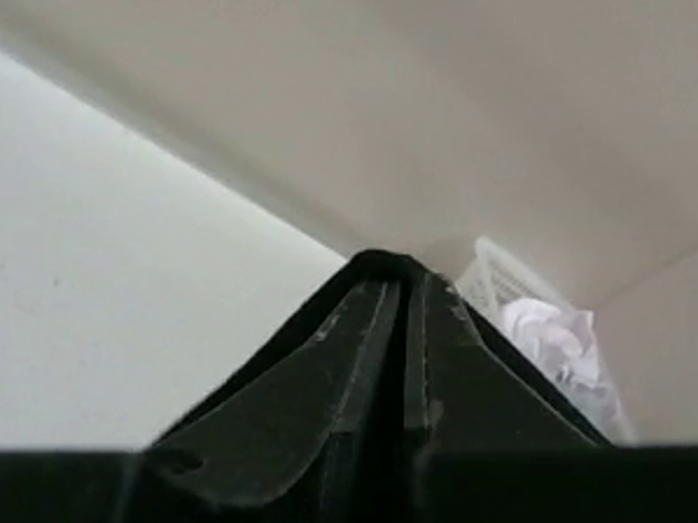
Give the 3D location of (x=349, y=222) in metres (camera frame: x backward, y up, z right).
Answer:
(-0.985, 0.042, 0.002)

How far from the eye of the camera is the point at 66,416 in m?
0.601

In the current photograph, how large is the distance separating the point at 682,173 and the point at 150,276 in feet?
1.916

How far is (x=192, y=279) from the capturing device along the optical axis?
30.12 inches

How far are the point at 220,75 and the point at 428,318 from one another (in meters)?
0.722

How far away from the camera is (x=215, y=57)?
79.0 centimetres

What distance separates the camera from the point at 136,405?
650 mm

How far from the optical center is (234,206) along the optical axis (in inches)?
34.33

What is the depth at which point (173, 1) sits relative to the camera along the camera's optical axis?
2.432 feet

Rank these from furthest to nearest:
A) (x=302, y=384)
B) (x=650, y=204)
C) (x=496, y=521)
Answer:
1. (x=650, y=204)
2. (x=302, y=384)
3. (x=496, y=521)

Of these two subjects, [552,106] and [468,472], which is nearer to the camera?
[468,472]

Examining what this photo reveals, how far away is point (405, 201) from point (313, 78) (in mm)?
202

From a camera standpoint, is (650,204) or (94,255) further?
(650,204)

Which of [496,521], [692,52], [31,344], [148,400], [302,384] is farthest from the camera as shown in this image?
[692,52]

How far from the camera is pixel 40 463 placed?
0.118 feet

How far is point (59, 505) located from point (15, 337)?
0.603 m

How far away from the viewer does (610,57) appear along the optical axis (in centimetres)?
82.6

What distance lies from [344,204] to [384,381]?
2.830ft

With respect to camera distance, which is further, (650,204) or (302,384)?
(650,204)

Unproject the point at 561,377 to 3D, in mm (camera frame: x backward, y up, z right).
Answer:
(-1010, -128, 238)

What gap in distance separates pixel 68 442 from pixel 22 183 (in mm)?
198

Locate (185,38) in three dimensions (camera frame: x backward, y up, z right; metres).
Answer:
(-0.771, 0.189, -0.137)

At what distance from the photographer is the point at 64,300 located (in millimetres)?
649
